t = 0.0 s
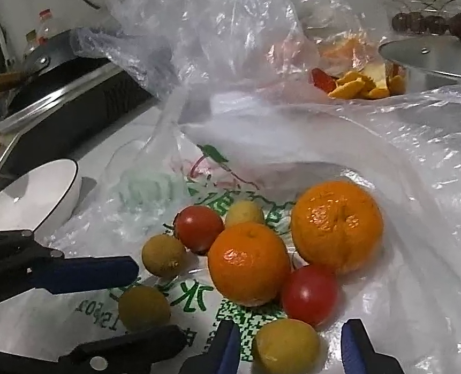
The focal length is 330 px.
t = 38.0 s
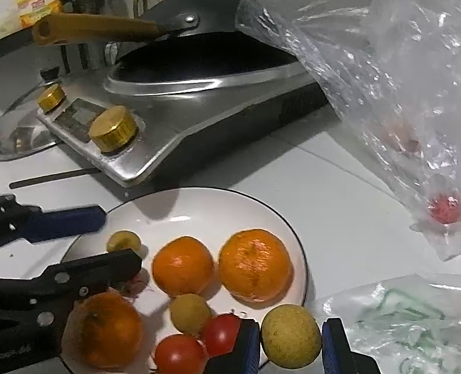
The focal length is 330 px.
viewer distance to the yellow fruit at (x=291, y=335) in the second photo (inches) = 4.2
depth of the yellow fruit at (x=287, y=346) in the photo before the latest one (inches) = 4.4
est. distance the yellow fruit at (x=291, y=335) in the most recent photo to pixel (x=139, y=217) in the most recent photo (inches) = 7.5
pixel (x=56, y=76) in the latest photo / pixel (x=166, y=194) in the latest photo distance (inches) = 17.8
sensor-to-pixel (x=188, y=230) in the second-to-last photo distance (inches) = 7.4
